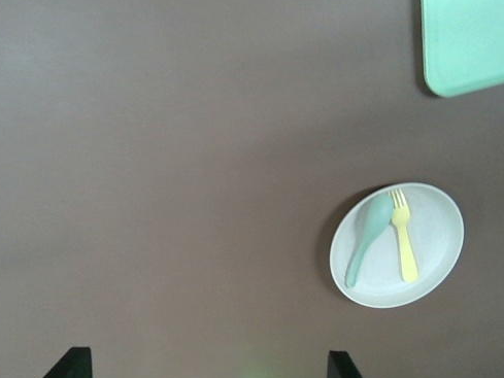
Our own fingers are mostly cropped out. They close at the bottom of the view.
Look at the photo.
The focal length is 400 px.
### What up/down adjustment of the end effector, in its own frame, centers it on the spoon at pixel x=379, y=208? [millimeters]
48 mm up

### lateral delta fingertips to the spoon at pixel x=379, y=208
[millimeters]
208 mm to the right

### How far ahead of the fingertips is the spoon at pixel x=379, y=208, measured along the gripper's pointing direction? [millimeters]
About 388 mm

